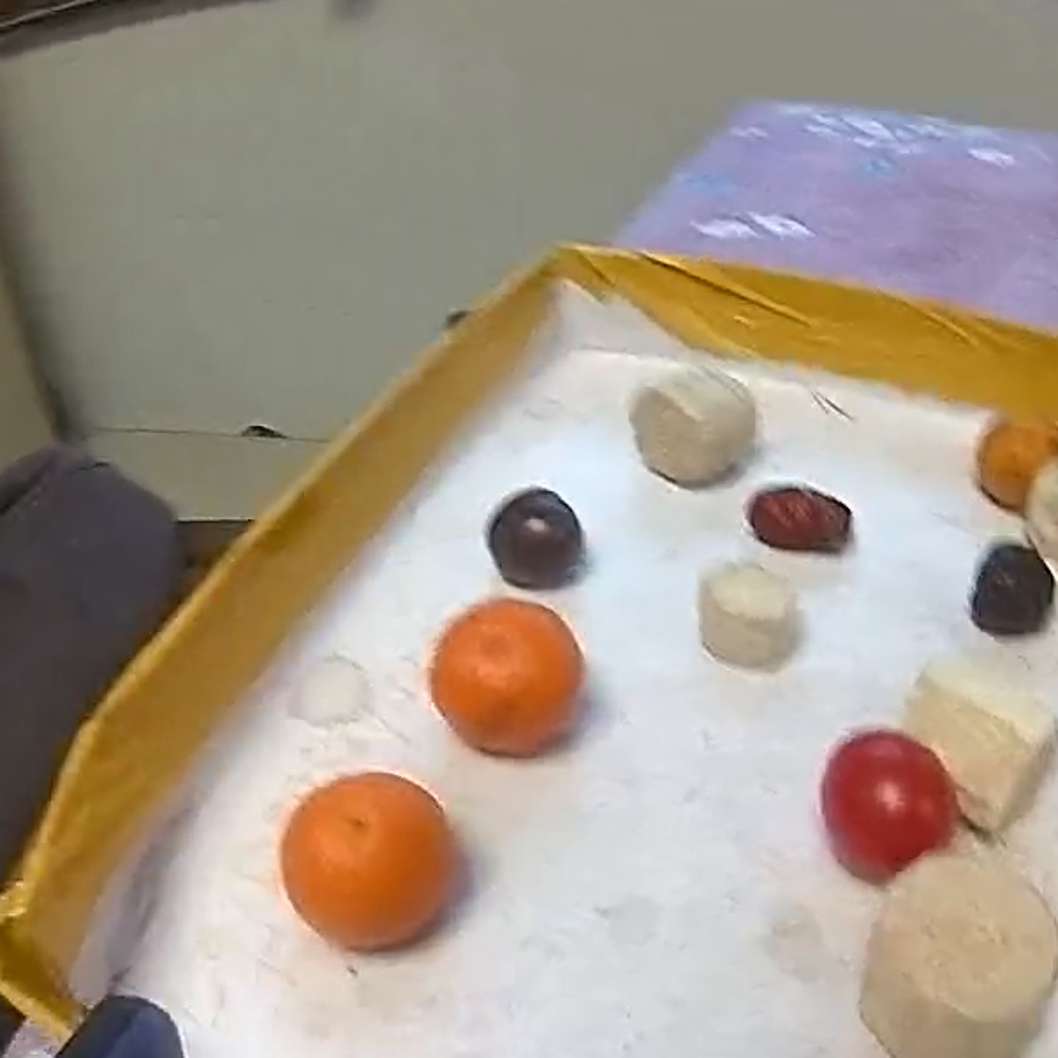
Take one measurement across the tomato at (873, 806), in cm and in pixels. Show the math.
Physical size ≈ 2.8 cm
Edges: (826, 835), (942, 764)
Size in pixels = √((942 - 826)² + (835 - 764)²) = 136 px
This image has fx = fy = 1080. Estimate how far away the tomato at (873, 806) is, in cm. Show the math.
Distance from the camera = focal length · physical size / size in pixels = 1080 · 2.8 / 136 = 22.2 cm
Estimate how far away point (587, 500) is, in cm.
32.5
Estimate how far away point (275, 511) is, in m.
0.251
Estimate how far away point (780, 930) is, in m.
0.218
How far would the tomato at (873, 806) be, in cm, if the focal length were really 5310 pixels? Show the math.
Distance from the camera = focal length · physical size / size in pixels = 5310 · 2.8 / 136 = 109.3 cm
